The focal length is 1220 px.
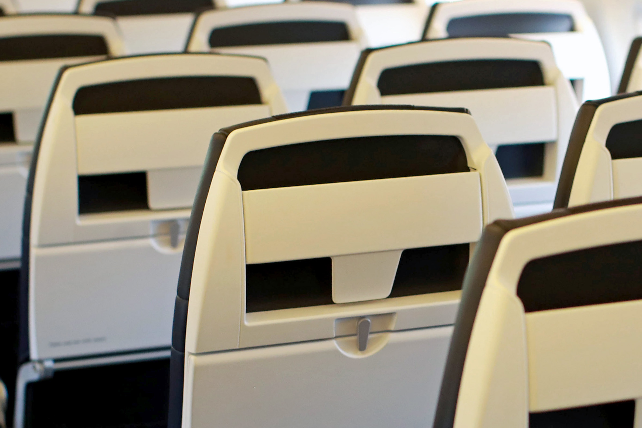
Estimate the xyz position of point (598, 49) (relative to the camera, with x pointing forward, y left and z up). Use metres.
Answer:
(4.89, -1.12, 0.67)

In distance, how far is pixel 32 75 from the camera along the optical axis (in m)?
3.71

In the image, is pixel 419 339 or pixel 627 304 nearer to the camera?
pixel 627 304

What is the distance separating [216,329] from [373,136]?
1.48ft

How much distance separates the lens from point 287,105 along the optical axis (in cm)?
379

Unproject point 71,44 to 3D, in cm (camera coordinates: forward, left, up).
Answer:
(399, 77, 53)

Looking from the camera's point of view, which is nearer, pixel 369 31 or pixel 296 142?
pixel 296 142

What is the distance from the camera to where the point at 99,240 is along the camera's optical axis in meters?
2.84

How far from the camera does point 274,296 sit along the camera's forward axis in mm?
2139

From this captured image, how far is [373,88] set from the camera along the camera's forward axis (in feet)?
11.1

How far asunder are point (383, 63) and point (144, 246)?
3.05ft

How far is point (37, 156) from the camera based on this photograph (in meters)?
2.82

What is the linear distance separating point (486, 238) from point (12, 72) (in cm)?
256

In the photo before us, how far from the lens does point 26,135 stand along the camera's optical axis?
3731 millimetres

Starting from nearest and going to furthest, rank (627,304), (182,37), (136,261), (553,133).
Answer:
(627,304)
(136,261)
(553,133)
(182,37)

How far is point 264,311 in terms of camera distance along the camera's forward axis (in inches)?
84.1

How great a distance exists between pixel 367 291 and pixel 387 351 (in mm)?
112

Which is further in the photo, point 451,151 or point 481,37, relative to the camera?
point 481,37

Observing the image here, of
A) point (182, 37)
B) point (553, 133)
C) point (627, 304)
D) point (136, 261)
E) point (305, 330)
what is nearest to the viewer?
point (627, 304)

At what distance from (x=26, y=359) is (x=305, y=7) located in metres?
2.22

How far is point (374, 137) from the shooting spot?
7.24ft

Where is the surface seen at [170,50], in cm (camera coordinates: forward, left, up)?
(591, 70, 77)

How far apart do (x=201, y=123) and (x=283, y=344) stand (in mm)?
959
